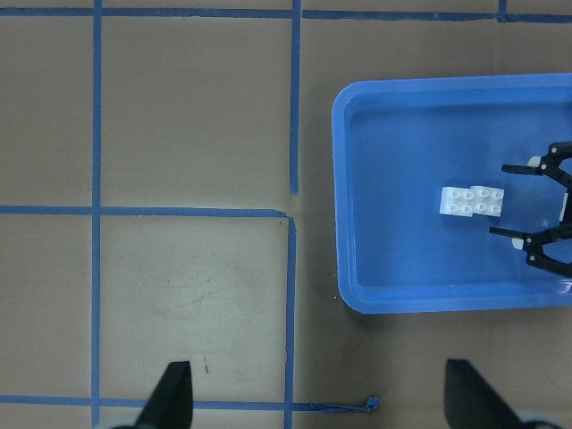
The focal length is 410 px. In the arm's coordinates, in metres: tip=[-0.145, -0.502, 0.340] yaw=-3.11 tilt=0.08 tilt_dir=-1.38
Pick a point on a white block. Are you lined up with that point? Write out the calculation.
White block: pixel (458, 200)
Where the gripper would land: (302, 254)
Error right in the picture ≈ 0.181 m
Error up in the picture ≈ 0.063 m
Picture right, in the arm's axes = (cos(yaw), sin(yaw)) = (cos(-3.11), sin(-3.11)) = (-1.000, -0.032)
Picture up, in the arm's axes = (-sin(yaw), cos(yaw)) = (0.032, -1.000)
Move = error right · picture right + error up · picture up = 0.181 · (-1.000, -0.032) + 0.063 · (0.032, -1.000) = (-0.179, -0.069) m
Target = tip + move = (-0.145, -0.502) + (-0.179, -0.069) = (-0.324, -0.571) m
Length of the move = √((-0.179)² + (-0.069)²) = 0.192 m
Lined up (within 0.02 m)? 0.192 ≥ 0.02, so no
